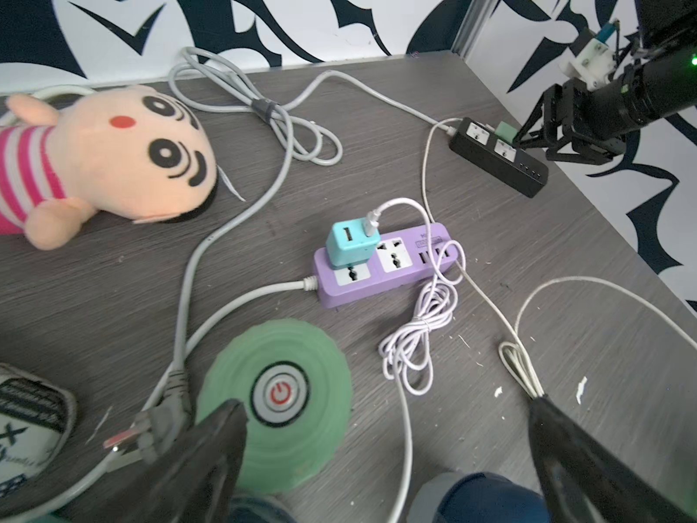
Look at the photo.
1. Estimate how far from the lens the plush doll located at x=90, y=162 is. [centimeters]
The plush doll located at x=90, y=162 sits about 22 cm away.
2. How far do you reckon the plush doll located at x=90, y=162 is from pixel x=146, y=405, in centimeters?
Best guess: 17 cm.
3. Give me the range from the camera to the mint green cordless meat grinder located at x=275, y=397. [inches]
I'd say 6 in.
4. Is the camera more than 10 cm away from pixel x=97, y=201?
yes
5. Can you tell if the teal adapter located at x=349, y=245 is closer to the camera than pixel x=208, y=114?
yes
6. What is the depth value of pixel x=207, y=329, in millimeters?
About 265 mm.
